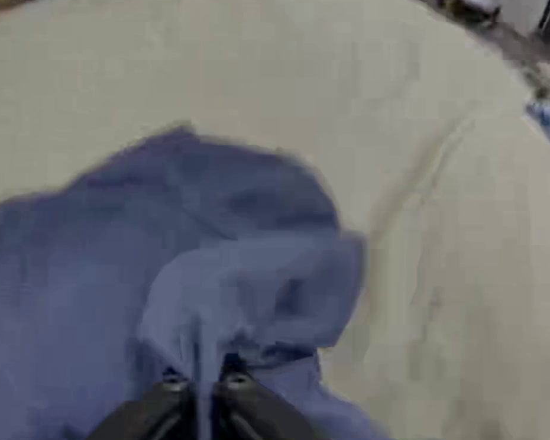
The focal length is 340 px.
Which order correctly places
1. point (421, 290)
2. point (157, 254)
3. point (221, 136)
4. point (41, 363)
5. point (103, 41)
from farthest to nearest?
1. point (103, 41)
2. point (221, 136)
3. point (421, 290)
4. point (157, 254)
5. point (41, 363)

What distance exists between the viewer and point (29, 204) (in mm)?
165

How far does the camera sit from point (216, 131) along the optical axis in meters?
0.27

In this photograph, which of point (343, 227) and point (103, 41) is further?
point (103, 41)

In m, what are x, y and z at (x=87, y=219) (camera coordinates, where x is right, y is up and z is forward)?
(-0.101, 0.000, 0.164)

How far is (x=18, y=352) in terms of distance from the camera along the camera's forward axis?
118mm

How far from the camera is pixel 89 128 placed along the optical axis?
0.25 metres

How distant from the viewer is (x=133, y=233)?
0.537ft

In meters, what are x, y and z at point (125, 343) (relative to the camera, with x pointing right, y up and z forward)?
(-0.065, -0.056, 0.133)

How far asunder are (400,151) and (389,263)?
0.12m

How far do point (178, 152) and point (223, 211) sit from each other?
57 millimetres

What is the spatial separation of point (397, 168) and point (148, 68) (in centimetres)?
27.2

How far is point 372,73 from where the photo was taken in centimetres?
38.6

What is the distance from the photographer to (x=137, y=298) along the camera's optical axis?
145mm

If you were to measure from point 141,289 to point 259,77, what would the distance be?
26.6 centimetres

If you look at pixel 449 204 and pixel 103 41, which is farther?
pixel 103 41

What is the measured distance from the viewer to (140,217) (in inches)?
6.75

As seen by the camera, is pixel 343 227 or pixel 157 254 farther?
pixel 343 227

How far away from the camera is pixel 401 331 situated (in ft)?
0.65

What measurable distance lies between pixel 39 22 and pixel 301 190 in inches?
21.50

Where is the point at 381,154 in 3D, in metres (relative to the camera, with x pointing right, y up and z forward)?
(0.097, 0.057, 0.292)

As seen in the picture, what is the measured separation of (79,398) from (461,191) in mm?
323

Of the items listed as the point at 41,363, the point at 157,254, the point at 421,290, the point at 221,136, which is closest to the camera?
the point at 41,363
